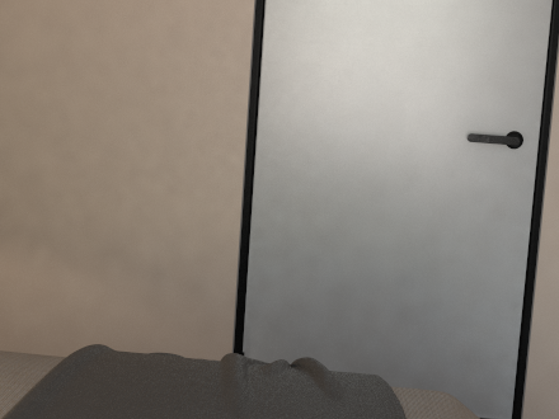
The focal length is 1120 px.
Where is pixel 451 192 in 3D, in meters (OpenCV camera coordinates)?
(0.58, -0.06, 3.75)

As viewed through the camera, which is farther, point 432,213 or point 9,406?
point 432,213

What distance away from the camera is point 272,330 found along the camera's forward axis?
3.88m

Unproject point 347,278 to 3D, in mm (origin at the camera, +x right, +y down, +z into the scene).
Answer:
(232, 237, 3828)

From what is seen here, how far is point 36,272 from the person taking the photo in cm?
389

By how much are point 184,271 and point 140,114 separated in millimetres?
554

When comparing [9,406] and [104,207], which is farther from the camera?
[104,207]

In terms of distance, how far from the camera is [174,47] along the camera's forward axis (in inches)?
147

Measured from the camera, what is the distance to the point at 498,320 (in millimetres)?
3791

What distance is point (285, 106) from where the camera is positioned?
3773 millimetres

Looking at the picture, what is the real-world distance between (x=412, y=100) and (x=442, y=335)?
81 centimetres

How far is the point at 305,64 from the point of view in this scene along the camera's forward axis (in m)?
3.75

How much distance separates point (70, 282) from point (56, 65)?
749 mm

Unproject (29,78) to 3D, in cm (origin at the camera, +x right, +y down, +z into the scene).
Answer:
(-85, -45, 380)

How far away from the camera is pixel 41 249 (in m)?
3.88

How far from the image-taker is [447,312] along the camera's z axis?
12.5ft

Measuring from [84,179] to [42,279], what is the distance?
39 centimetres

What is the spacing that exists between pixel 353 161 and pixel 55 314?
1.17 metres

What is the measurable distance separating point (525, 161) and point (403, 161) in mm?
403

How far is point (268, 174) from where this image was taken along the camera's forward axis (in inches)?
150
